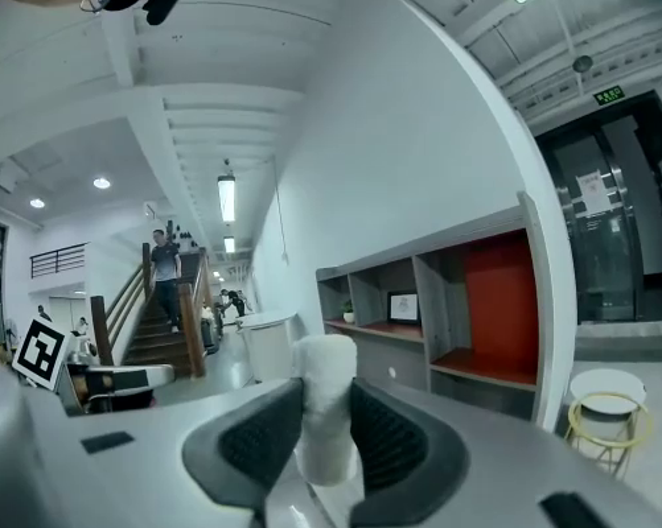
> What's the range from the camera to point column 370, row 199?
820 millimetres.
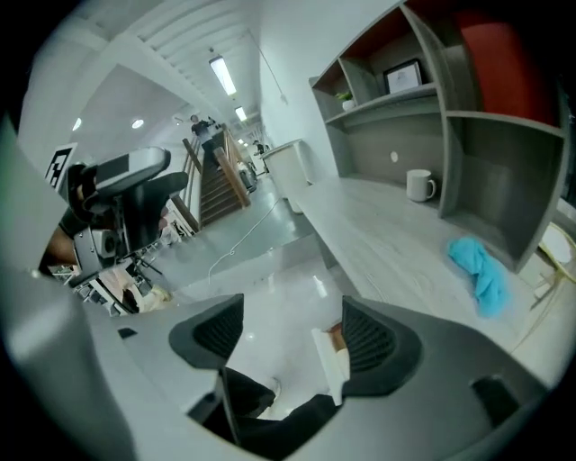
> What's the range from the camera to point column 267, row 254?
1268 millimetres.
